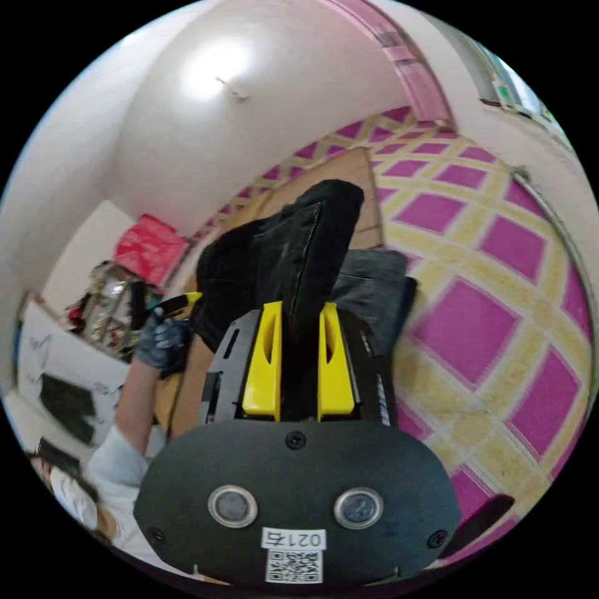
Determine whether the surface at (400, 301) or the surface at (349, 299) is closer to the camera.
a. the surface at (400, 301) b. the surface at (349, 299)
a.
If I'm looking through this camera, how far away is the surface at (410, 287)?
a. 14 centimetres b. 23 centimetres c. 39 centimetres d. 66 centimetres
c.
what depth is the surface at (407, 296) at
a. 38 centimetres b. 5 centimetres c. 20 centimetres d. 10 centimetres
a.
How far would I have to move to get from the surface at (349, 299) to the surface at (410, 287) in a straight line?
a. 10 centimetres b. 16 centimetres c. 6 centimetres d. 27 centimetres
b.
